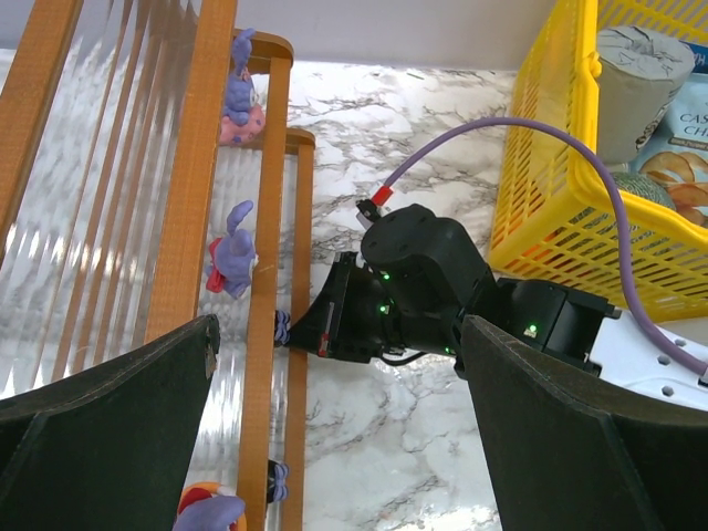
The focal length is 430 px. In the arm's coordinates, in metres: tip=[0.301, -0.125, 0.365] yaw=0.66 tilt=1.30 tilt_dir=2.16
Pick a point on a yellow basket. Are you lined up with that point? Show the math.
Yellow basket: pixel (547, 235)
Where the gripper would land, going straight down: (276, 416)
Gap right in the image ≈ 0.268 m
Gap up in the image ≈ 0.178 m
Image right, in the arm's axes = (cos(yaw), sin(yaw)) = (cos(0.66), sin(0.66)) = (0.790, 0.613)
Image up, in the arm's axes = (-sin(yaw), cos(yaw)) = (-0.613, 0.790)
Move = gap right * image right + gap up * image up = 0.268 * (0.790, 0.613) + 0.178 * (-0.613, 0.790) = (0.103, 0.305) m
New position = tip + move = (0.301, -0.125) + (0.103, 0.305) = (0.404, 0.180) m
Distance to move = sqrt(0.103^2 + 0.305^2) = 0.322 m
Lined up (within 0.02 m)? 0.322 >= 0.02, so no
